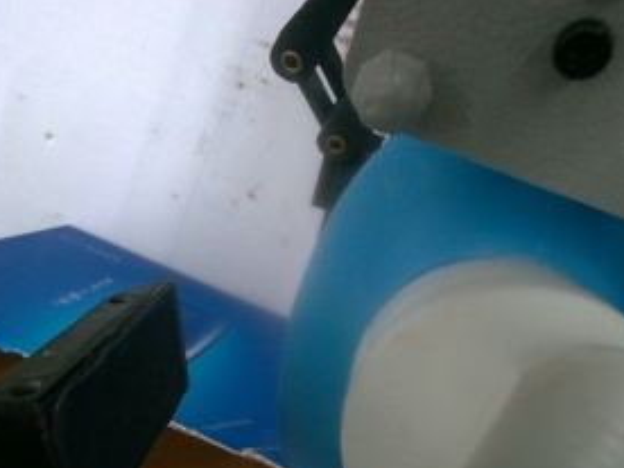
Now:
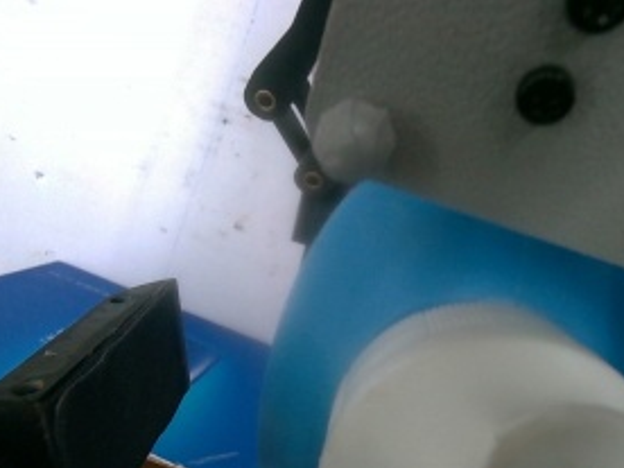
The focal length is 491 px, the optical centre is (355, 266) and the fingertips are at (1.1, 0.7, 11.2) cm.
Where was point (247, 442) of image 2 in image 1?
[260, 409]
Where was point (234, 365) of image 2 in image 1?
[245, 335]
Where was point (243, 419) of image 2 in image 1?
[255, 387]
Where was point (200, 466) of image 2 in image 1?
[213, 432]
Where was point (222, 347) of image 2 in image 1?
[233, 316]
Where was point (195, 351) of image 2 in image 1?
[204, 325]
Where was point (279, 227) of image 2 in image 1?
[293, 196]
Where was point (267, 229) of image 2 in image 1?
[282, 198]
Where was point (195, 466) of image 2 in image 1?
[209, 432]
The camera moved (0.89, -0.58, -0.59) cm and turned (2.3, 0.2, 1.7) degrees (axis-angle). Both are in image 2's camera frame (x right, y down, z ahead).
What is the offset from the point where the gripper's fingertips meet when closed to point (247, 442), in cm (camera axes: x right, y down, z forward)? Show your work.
Match in image 1: (260, 409)
Lens distortion: small
Corrected for the turn = (260, 409) rotated by (-2.3, -0.2, -1.7) degrees = (262, 434)
Shift in x = 262 − 247 = 15 px
Pixels from centre = 262 − 355 = -93 px
Depth = (focal length × move right − pixels from centre × move ahead) ÷ shift = (491 × 0.89 − (-93) × (-0.59)) ÷ 15 = (436.99 − 54.87) ÷ 15 = 382.12 ÷ 15 = 25.5 cm
Right of the camera = (x − centre x) × depth ÷ focal length = (247 − 355) × 25.5 ÷ 491 = -5.6 cm
Down from the camera = (y − centre y) × depth ÷ focal length = (442 − 266) × 25.5 ÷ 491 = 9.1 cm
Offset = (right, down, depth) − fingertips = (-5.6, 9.1, 25.5) − (1.1, 0.7, 11.2) = (-6.7, 8.4, 14.3) cm
Between the fingers? no
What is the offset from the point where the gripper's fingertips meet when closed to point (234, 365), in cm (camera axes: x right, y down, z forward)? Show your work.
Match in image 1: (245, 335)
Lens distortion: small
Corrected for the turn = (245, 335) rotated by (-2.3, -0.2, -1.7) degrees = (245, 359)
Shift in x = 245 − 234 = 11 px
Pixels from centre = 245 − 355 = -110 px
Depth = (focal length × move right − pixels from centre × move ahead) ÷ shift = (491 × 0.89 − (-110) × (-0.59)) ÷ 11 = (436.99 − 64.9) ÷ 11 = 372.09 ÷ 11 = 33.8 cm
Right of the camera = (x − centre x) × depth ÷ focal length = (234 − 355) × 33.8 ÷ 491 = -8.3 cm
Down from the camera = (y − centre y) × depth ÷ focal length = (365 − 266) × 33.8 ÷ 491 = 6.8 cm
Offset = (right, down, depth) − fingertips = (-8.3, 6.8, 33.8) − (1.1, 0.7, 11.2) = (-9.4, 6.1, 22.6) cm
Between the fingers? no
